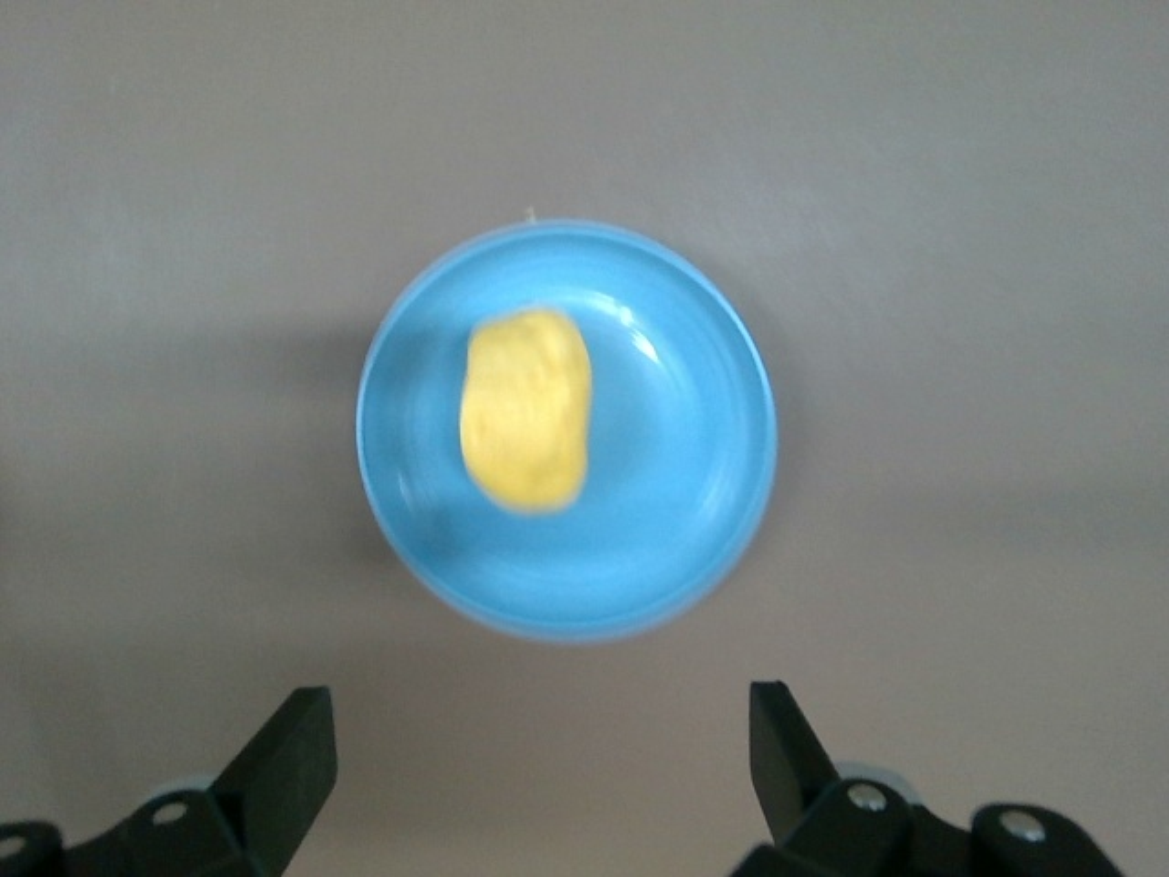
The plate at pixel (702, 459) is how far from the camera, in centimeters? 34.2 centimeters
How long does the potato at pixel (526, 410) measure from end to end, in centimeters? 9.1 centimeters
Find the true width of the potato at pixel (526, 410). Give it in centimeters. 5.6 centimeters
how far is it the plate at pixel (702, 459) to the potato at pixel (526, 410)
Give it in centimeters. 9.2 centimeters
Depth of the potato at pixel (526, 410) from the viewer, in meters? 0.305 meters
